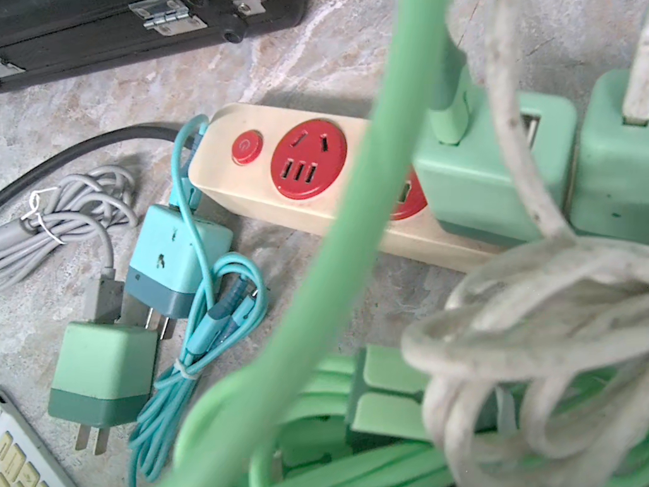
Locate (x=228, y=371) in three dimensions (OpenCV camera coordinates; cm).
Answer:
(-4.6, 6.1, 22.9)

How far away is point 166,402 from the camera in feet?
0.74

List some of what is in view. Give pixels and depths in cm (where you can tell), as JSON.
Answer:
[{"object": "bundled white cable", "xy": [584, 302]}, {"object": "teal cable", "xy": [205, 327]}, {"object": "green charger", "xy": [493, 170]}, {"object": "beige power strip", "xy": [303, 170], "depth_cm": 19.5}]

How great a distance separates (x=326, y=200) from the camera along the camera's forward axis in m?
0.19

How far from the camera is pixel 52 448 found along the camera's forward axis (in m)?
0.28

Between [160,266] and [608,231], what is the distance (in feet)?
0.65

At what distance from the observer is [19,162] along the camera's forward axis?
366mm

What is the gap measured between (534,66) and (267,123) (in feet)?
0.42

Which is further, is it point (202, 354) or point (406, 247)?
point (202, 354)

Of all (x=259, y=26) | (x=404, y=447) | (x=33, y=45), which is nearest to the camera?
(x=404, y=447)

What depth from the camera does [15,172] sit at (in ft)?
1.20

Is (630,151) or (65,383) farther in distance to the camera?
(65,383)

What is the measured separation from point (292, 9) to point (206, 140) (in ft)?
0.29

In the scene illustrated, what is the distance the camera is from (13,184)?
0.35m

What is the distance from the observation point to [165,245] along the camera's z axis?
0.23m

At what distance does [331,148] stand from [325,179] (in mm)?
13

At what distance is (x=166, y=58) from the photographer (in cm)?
31.2

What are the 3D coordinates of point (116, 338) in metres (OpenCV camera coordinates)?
(-0.100, 0.045, 0.236)
